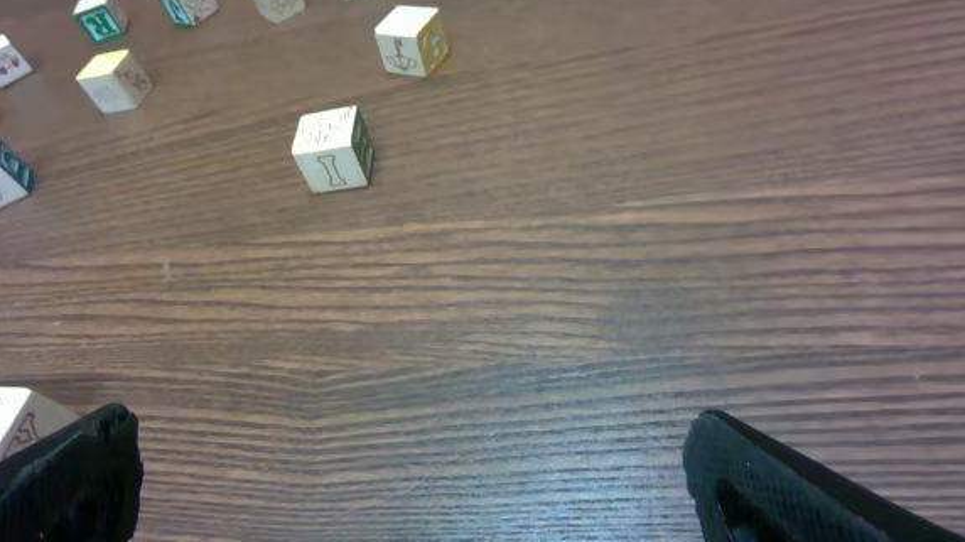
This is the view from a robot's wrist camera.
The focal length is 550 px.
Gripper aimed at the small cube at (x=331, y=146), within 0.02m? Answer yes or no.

no

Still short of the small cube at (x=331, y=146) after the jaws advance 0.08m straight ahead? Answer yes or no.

yes

